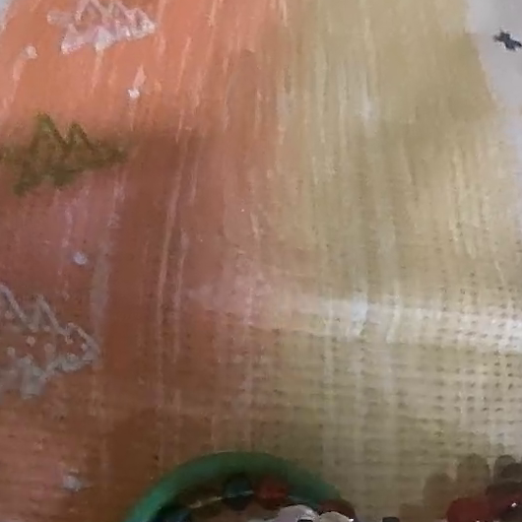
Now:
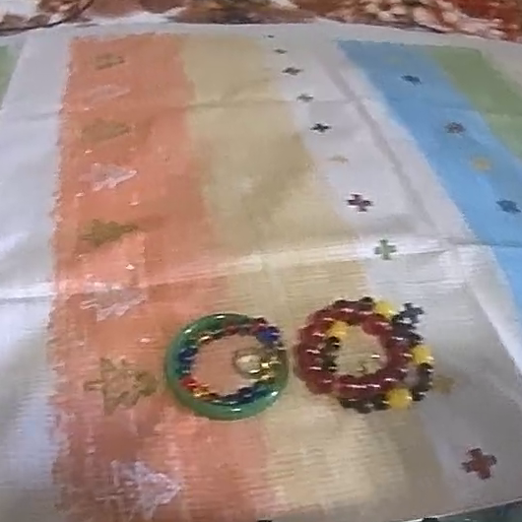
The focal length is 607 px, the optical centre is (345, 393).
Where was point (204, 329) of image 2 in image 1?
[210, 479]
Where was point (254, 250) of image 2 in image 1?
[356, 283]
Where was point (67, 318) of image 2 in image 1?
out of view
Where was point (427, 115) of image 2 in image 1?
out of view
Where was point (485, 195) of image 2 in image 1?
out of view
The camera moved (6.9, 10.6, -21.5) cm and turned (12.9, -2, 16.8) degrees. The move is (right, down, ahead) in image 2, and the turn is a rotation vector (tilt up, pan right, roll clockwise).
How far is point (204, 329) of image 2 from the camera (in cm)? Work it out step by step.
Match in image 1: (210, 479)
Lens distortion: small
With the camera's turn undone = (210, 479) rotated by (-12.9, 2, -16.8) degrees = (277, 658)
Disparity in y = 658 - 329 = 329 px
Pixels from centre = 658 - 393 = 265 px
Depth = (focal length × move down - pixels from centre × move ahead) / disparity = (607 × 10.6 - 265 × (-21.5)) / 329 = (6434.2 - (-5697.5)) / 329 = 12131.7 / 329 = 36.9 cm
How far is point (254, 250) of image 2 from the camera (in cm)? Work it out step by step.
Match in image 1: (356, 283)
Lens distortion: small
With the camera's turn undone = (356, 283) rotated by (-12.9, 2, -16.8) degrees = (365, 417)
Disparity in y = 417 - 250 = 167 px
Pixels from centre = 417 - 393 = 24 px
Depth = (focal length × move down - pixels from centre × move ahead) / disparity = (607 × 10.6 - 24 × (-21.5)) / 167 = (6434.2 - (-516)) / 167 = 6950.2 / 167 = 41.6 cm
